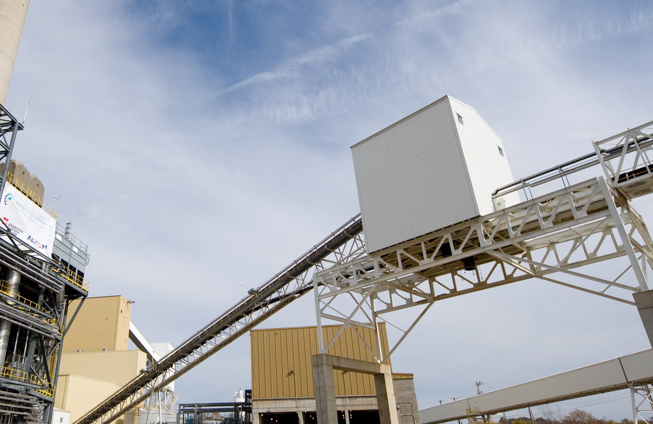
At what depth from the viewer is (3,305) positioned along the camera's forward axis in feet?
79.2

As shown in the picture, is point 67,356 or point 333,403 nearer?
point 333,403

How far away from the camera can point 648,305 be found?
58.4 feet

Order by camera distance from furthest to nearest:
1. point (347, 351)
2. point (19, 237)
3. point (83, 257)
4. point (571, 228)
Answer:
point (347, 351)
point (83, 257)
point (19, 237)
point (571, 228)

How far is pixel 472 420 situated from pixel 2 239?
4537 centimetres

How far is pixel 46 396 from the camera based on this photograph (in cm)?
2731

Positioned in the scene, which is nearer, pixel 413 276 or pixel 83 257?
pixel 413 276

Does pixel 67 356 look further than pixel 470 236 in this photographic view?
Yes

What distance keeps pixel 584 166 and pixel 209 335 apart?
22.5 metres

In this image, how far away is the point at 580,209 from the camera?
69.7 ft

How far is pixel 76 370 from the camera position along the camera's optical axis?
164 ft

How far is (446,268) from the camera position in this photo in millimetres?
24944

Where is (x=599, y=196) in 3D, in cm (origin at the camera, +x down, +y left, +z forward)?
(-53, -949, 2099)

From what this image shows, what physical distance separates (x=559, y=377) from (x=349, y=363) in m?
22.9

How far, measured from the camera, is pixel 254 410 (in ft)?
137

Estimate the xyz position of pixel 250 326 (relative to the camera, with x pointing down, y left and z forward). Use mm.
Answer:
(7265, 4942, 31950)

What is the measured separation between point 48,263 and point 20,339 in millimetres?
4967

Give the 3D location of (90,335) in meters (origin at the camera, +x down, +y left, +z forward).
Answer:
(13.86, 26.33, 53.12)

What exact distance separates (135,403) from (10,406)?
439 inches

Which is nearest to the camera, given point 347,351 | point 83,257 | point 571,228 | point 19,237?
point 571,228

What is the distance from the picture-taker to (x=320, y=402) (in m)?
22.7

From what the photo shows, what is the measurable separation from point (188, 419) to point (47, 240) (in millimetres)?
35987

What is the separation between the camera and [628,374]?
35411 mm
